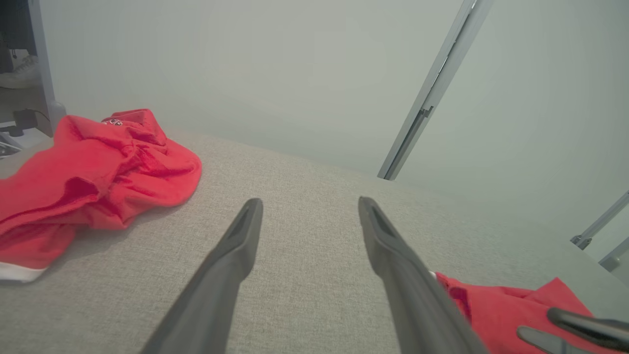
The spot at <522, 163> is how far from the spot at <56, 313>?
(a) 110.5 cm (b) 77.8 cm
a
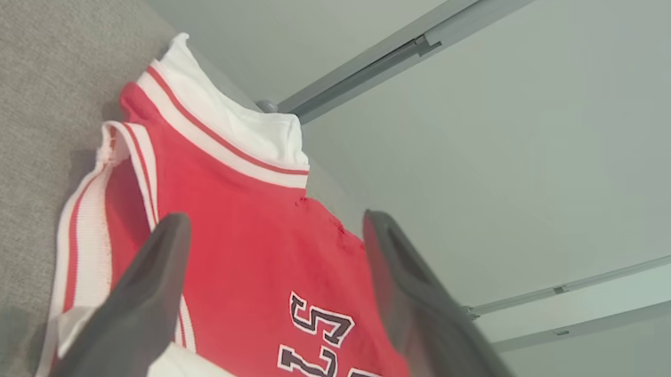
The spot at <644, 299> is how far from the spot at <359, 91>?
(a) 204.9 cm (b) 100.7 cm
b
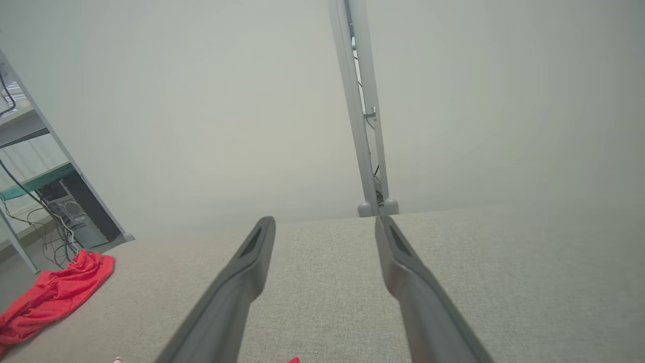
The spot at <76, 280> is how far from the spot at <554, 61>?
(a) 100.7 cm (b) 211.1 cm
a
